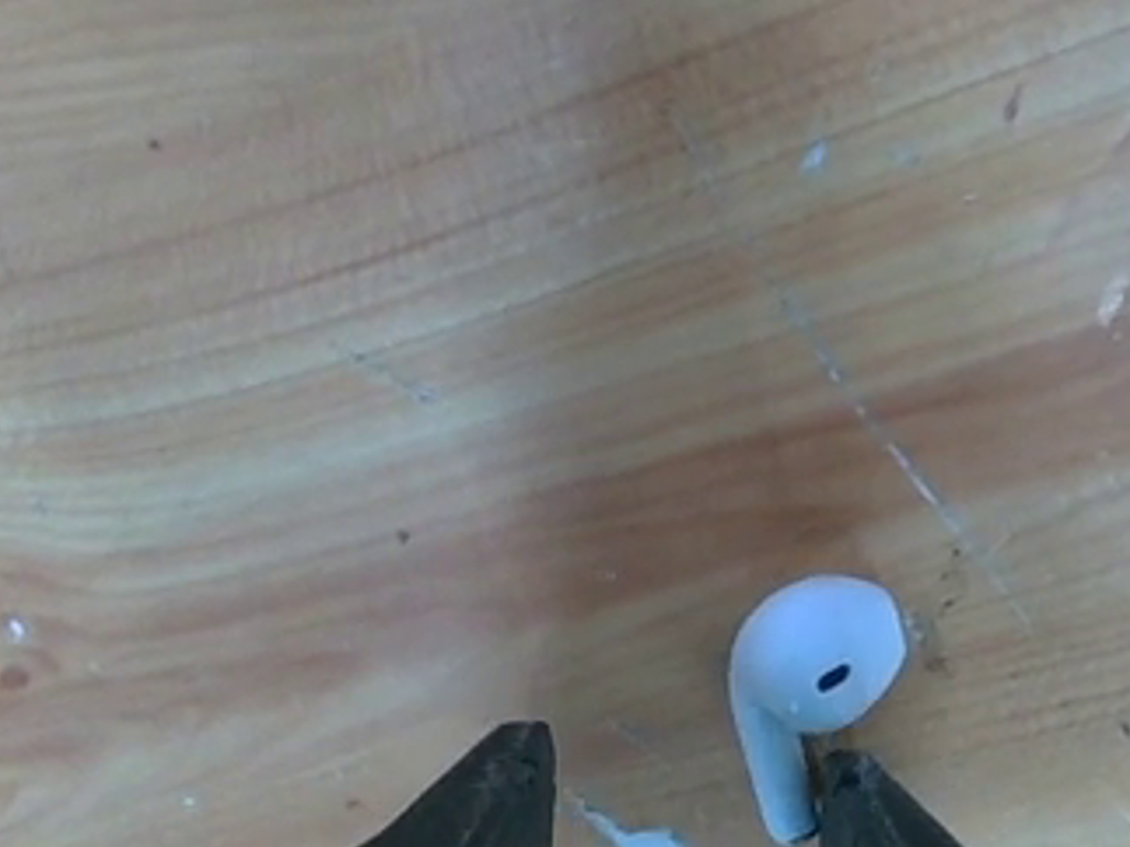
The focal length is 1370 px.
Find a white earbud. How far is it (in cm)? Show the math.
Position in the image: (820, 649)
Edge pixels: (731, 661), (845, 723)
Apparent size = √((845 − 731)² + (723 − 661)²) = 130 px
Real size ≈ 1.4 cm
Distance = focal length × real size / apparent size = 1370 × 1.4 / 130 = 14.8 cm
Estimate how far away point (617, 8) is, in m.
0.119
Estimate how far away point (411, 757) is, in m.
0.159
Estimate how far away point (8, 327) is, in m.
0.141
